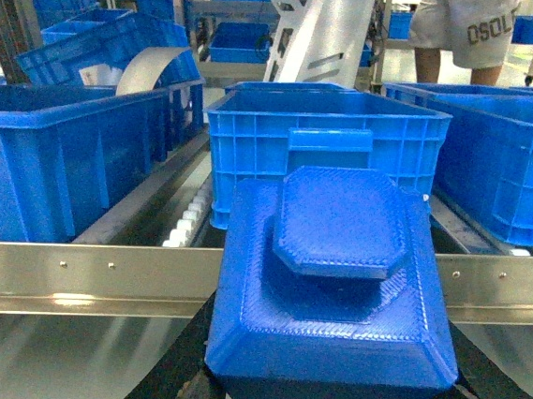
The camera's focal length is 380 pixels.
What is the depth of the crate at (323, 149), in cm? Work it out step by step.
True size ≈ 30.4 cm
Edge pixels: (213, 161), (444, 136)
Apparent size = sqrt((444 - 213)^2 + (161 - 136)^2) = 232 px
Distance = focal length * true size / apparent size = 380 * 30.4 / 232 = 49.8 cm
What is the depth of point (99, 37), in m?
0.84
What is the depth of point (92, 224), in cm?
54.8
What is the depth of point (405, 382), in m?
0.06
